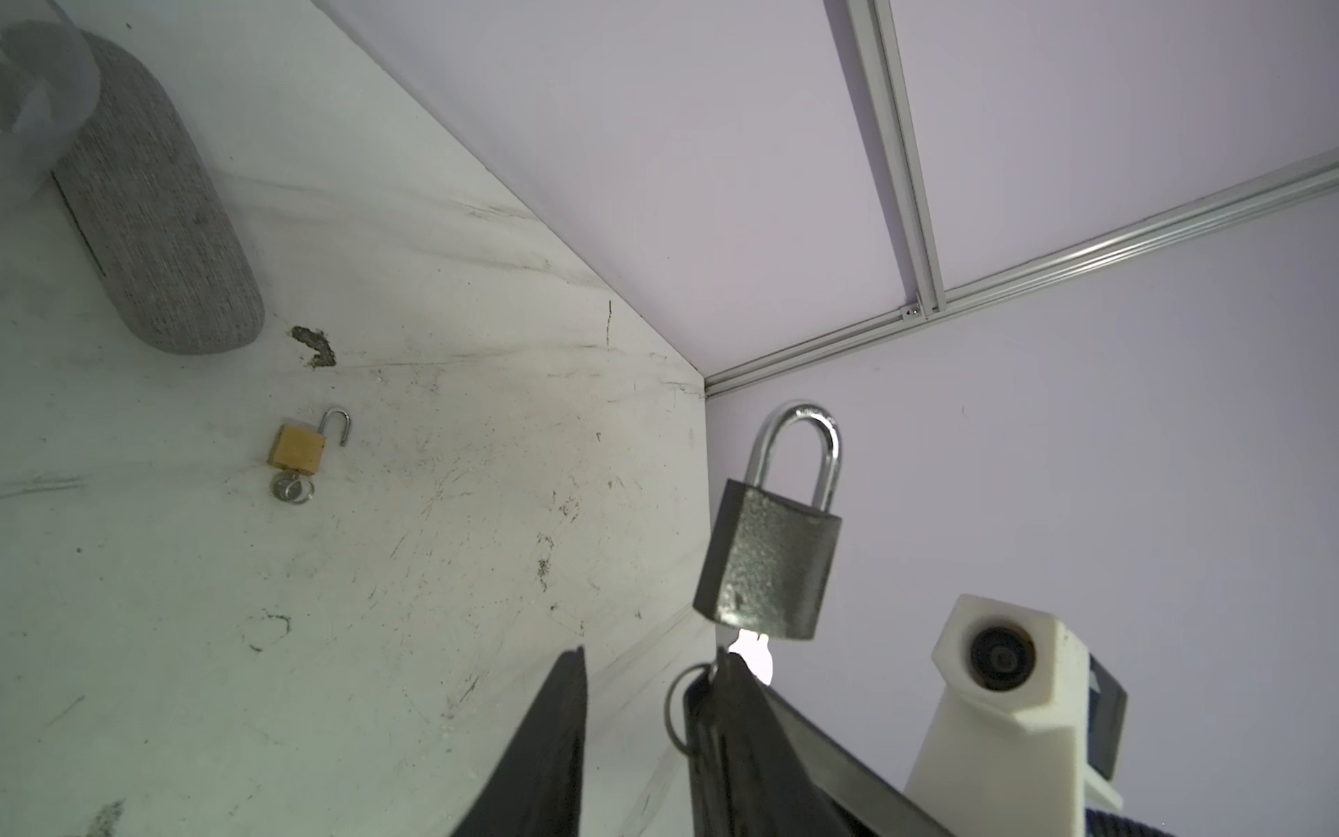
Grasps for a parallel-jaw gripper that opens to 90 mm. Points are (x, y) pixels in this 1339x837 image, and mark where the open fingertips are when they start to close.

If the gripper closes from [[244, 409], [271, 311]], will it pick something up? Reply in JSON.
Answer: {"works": false, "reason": "misses"}

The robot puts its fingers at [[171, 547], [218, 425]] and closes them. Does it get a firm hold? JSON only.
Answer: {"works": false, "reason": "misses"}

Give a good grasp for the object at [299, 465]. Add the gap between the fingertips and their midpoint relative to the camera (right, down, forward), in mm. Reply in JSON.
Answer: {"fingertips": [[257, 423], [341, 451]], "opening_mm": 49, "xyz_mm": [-230, 16, 304]}

